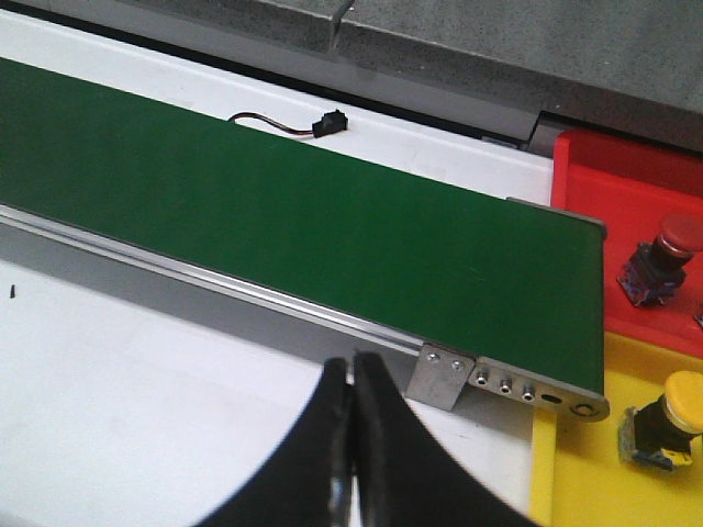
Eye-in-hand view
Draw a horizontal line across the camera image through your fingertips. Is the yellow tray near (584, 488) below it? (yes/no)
yes
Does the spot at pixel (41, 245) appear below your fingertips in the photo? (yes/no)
no
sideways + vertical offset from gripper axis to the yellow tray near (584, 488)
right 0.148 meters and down 0.196 meters
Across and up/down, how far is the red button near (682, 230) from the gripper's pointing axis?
right 0.245 meters and down 0.058 meters
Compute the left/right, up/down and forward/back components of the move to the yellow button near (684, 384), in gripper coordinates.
right 0.195 meters, down 0.117 meters and forward 0.178 meters
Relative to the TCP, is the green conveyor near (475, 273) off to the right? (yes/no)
yes
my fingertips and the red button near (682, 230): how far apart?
0.386 meters
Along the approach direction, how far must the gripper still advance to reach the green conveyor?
0.247 meters
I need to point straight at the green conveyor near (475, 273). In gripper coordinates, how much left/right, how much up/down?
right 0.083 meters and down 0.075 meters
